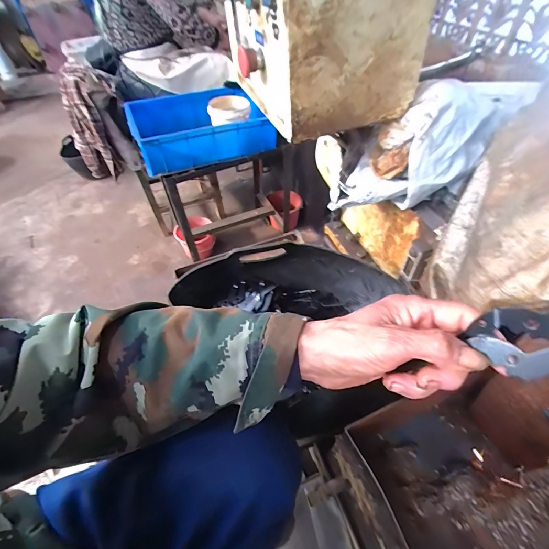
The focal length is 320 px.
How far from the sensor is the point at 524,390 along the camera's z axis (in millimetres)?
416

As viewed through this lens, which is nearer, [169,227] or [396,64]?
[396,64]

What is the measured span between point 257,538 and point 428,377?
237mm

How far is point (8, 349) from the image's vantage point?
247 millimetres

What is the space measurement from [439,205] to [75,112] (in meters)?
1.668

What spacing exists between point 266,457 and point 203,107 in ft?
4.741

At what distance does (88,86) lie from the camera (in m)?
1.425

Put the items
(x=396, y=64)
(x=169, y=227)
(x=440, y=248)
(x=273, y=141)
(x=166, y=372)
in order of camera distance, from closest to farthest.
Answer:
(x=166, y=372) < (x=396, y=64) < (x=440, y=248) < (x=273, y=141) < (x=169, y=227)

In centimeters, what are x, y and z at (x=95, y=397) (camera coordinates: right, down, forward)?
(-16.2, 11.1, 28.8)

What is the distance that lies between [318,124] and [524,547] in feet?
1.905

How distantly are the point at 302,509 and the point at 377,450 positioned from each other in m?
0.760

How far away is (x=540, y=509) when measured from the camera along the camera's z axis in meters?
0.358

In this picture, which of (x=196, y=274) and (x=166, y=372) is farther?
(x=196, y=274)

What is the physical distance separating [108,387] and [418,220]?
1.749ft

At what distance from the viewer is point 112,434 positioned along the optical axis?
12.02 inches

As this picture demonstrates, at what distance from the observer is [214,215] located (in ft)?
6.875

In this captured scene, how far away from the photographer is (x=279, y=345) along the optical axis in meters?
0.250

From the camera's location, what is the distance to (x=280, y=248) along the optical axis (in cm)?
64.2

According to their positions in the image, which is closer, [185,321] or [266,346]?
[266,346]

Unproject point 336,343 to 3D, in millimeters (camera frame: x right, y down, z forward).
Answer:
(46, 51, 236)

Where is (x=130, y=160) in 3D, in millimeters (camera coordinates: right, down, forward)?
(-778, -614, 1719)

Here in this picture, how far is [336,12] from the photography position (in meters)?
0.355

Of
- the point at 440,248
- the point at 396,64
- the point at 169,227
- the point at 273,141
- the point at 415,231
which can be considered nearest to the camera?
the point at 396,64
